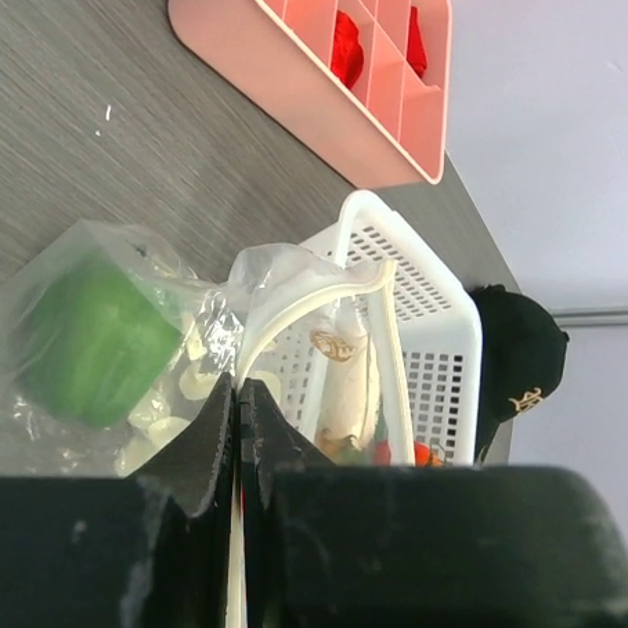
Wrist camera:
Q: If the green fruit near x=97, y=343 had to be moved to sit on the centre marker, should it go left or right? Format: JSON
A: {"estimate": "right"}
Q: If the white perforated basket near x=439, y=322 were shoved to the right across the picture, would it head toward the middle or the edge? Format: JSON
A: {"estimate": "the edge"}
